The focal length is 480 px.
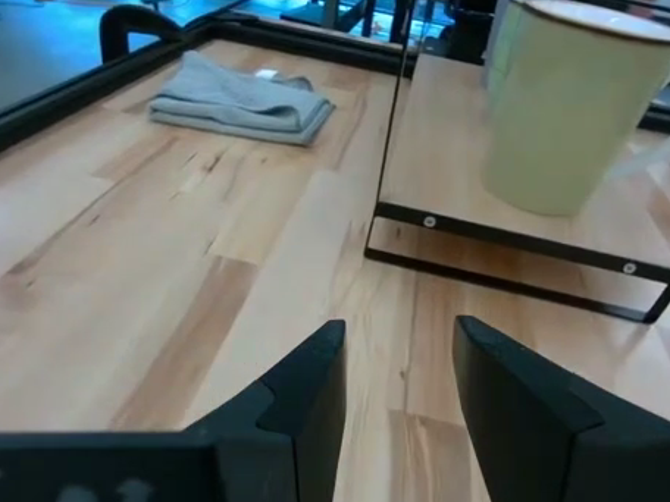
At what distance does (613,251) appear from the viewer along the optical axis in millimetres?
293

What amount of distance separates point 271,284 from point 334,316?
0.149ft

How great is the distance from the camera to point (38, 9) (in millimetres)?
3618

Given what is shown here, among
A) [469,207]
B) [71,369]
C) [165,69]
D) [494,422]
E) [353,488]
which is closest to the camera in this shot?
[494,422]

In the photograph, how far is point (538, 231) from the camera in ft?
0.981

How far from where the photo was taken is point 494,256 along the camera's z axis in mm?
346

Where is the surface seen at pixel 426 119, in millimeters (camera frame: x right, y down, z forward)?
(84, -119, 428)

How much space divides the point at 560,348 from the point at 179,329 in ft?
0.728

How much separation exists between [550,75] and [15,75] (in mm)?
3095

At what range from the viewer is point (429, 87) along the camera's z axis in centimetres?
51.3

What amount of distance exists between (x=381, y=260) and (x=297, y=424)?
10.65 inches

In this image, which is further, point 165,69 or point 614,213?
point 165,69

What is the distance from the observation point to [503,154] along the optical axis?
12.40 inches

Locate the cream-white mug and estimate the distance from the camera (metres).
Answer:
[578,104], 0.268 metres

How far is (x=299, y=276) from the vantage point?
0.994 ft

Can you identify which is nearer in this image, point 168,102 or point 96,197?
point 96,197

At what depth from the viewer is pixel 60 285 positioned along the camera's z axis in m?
0.270

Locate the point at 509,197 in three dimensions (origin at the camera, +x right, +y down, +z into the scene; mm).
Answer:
(119, -37, 321)
